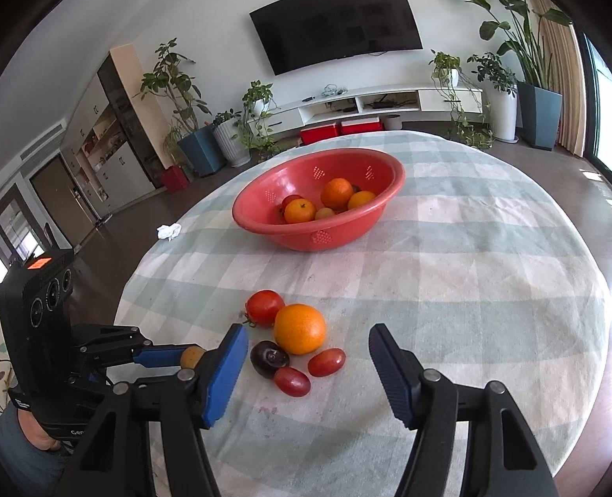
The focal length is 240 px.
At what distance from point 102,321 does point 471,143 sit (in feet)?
9.872

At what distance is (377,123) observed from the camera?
182.9cm

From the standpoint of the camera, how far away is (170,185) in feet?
8.467

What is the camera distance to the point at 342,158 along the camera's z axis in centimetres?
32.1

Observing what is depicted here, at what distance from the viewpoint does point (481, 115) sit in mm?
1305

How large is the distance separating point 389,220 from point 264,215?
0.153 meters

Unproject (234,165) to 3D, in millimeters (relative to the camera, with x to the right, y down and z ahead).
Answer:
(-749, -888, 2376)

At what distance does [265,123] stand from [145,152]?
6.475ft

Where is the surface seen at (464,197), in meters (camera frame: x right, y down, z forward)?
(0.200, -0.068, 0.253)

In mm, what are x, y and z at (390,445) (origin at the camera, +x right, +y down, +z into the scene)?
(52, 118, 102)

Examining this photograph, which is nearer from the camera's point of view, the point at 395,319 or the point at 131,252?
the point at 395,319

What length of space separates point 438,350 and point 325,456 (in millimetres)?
106

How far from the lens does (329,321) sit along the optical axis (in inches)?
7.49

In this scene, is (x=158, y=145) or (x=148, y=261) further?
(x=158, y=145)

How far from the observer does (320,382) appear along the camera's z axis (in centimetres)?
15.3

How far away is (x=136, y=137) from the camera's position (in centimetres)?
245.7

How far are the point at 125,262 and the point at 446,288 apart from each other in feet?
7.933

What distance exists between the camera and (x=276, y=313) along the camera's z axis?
0.193 metres

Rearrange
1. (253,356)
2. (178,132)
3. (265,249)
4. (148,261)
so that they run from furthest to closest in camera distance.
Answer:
(178,132) → (148,261) → (265,249) → (253,356)

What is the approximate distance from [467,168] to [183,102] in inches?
114.46

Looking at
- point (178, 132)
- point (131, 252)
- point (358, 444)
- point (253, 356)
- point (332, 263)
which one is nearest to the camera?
point (358, 444)

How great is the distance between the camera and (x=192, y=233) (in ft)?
1.267

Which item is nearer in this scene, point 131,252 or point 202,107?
point 131,252
